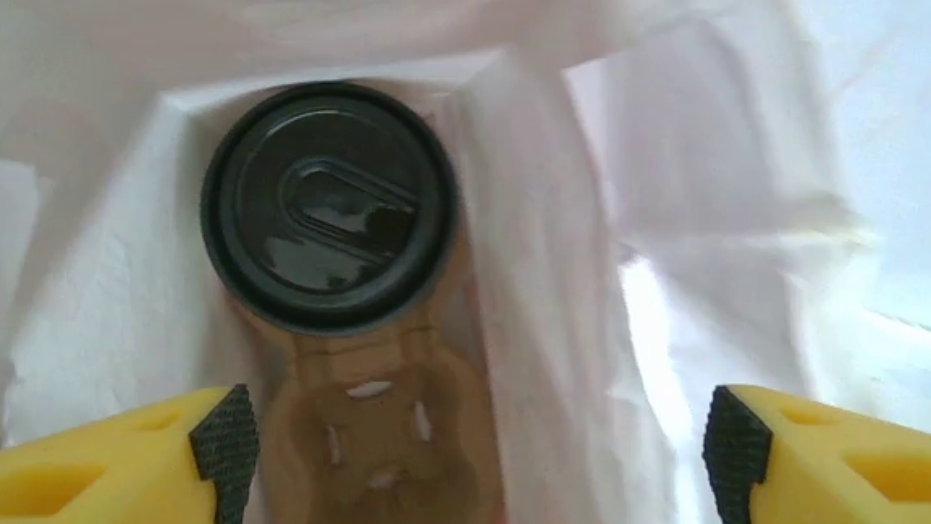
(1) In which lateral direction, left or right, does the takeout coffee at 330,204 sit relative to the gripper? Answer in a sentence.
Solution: I'm going with left.
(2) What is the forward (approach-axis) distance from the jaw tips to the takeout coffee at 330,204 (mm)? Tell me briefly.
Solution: 121 mm along the approach axis.
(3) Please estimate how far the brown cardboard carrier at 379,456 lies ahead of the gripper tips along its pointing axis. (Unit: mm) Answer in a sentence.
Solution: The brown cardboard carrier at 379,456 is 156 mm ahead.
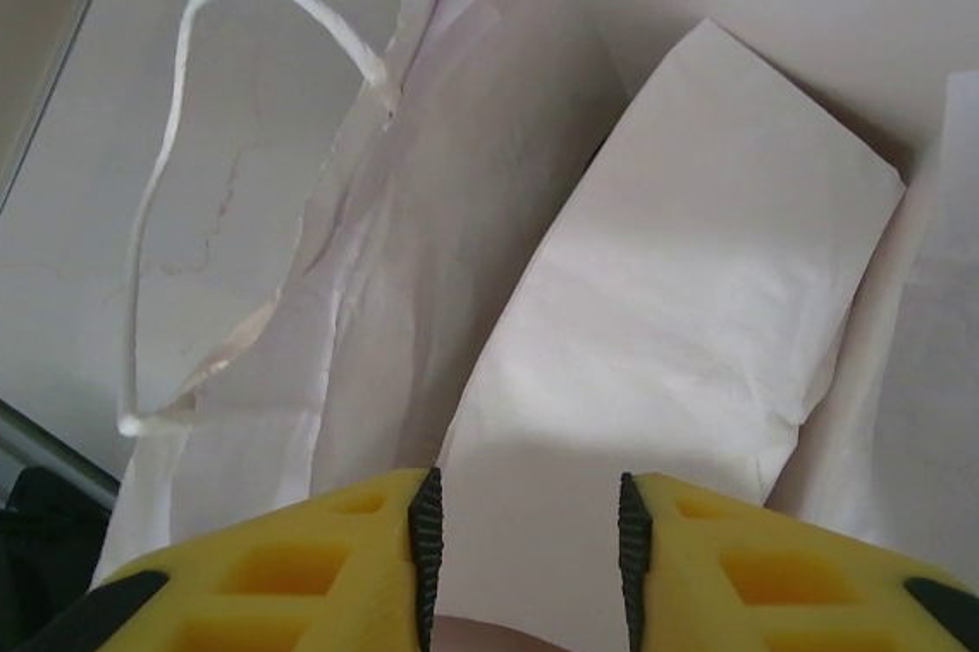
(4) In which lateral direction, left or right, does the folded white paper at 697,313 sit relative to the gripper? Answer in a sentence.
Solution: I'm going with right.
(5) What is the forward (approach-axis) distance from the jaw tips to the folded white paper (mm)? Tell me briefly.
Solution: 115 mm along the approach axis.
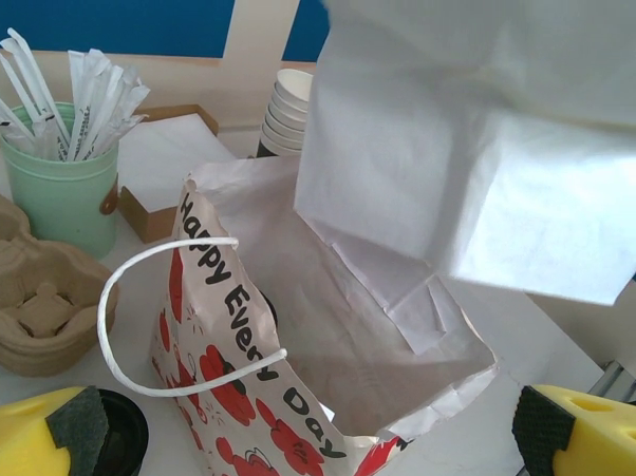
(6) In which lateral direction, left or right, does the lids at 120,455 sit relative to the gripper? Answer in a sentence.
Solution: I'm going with left.
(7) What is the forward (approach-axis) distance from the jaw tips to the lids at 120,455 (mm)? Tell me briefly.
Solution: 169 mm along the approach axis.
